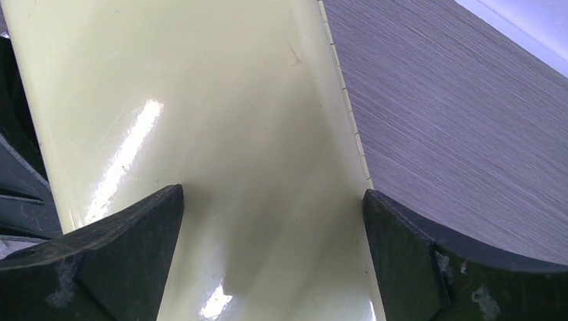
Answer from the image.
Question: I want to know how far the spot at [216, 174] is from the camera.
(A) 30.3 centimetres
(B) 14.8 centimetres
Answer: B

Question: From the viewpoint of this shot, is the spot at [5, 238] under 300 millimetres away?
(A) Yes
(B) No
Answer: A

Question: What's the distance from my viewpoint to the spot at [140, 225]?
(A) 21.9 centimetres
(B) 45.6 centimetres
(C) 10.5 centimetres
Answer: C

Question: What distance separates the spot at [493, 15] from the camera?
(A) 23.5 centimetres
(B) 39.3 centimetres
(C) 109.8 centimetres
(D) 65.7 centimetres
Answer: B

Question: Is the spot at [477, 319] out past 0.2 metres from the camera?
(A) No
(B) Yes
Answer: A

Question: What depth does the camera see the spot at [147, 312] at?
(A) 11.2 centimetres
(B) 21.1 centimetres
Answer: A

